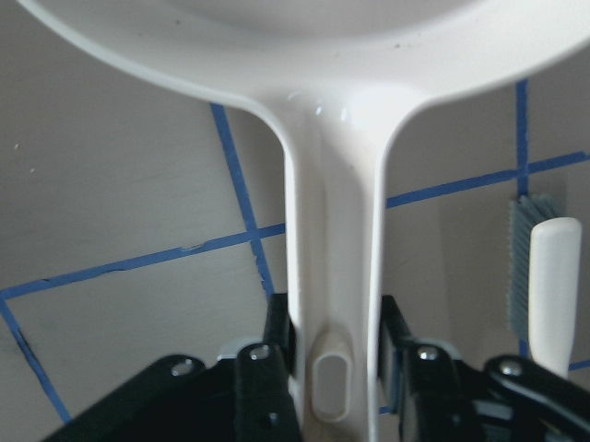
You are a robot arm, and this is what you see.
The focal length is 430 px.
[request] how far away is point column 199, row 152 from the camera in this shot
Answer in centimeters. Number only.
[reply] 33.6
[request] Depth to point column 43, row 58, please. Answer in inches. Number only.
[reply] 12.0
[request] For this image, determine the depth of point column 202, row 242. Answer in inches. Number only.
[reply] 14.2
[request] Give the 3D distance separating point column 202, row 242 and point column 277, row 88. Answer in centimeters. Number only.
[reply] 23.6
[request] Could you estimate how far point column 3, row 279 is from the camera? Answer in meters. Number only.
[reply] 0.361
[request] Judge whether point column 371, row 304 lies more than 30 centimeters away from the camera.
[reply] No
